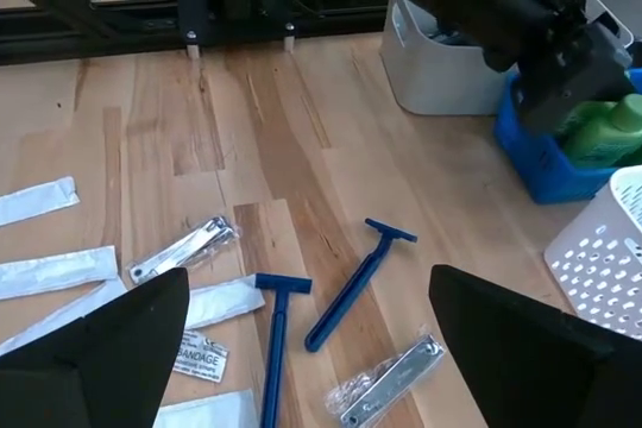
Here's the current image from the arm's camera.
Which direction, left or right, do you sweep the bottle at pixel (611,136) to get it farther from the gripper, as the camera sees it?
right
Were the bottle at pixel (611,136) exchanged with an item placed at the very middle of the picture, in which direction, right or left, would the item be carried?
right
